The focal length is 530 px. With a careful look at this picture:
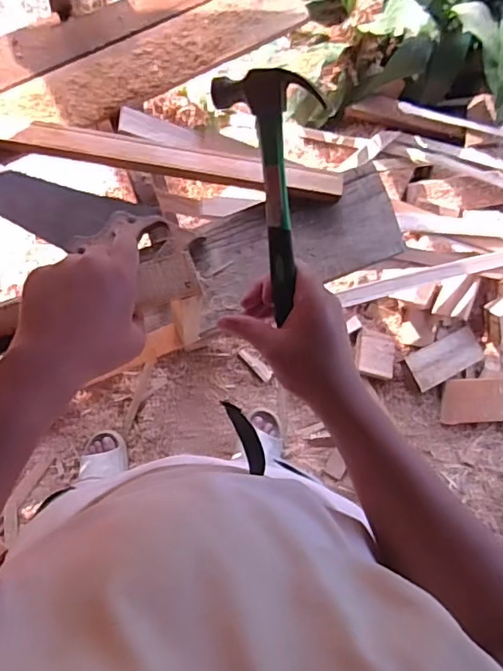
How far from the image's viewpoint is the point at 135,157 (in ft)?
2.68

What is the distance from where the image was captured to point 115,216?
0.80 m

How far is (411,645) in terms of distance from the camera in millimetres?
252

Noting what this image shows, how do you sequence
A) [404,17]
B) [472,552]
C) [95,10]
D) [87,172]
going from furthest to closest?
1. [87,172]
2. [404,17]
3. [95,10]
4. [472,552]

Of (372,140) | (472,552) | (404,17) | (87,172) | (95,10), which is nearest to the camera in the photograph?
(472,552)

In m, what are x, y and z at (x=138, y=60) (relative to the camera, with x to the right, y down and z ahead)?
(-0.175, -0.425, 0.848)

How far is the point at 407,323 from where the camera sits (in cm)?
146.1

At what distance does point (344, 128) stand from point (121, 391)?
90.6 centimetres

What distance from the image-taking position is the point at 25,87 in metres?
0.82

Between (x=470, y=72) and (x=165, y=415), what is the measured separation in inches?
47.85

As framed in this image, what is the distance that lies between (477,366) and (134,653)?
1447 millimetres

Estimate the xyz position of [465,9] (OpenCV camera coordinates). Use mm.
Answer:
(491, -744, 1286)

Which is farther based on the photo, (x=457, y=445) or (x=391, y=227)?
(x=457, y=445)

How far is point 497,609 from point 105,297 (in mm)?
390

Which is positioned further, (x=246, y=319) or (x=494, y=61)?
(x=494, y=61)

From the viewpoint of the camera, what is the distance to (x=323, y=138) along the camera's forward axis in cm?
144.9

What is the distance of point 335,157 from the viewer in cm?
145.4

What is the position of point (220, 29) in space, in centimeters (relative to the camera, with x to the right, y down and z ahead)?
(-5.0, -48.5, 87.9)

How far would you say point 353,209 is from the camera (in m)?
0.86

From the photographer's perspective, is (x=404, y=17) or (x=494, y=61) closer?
(x=404, y=17)

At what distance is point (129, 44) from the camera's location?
849 mm

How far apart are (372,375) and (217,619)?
121.4 centimetres

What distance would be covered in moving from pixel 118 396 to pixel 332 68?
0.96m
